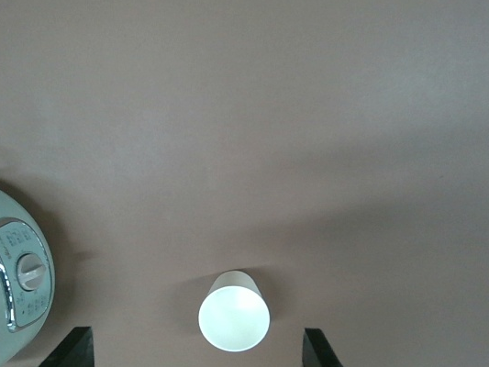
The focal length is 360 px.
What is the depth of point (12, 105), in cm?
43.9
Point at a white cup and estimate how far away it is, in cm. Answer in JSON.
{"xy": [234, 316], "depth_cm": 38.4}
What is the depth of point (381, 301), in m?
0.461
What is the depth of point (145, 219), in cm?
45.7
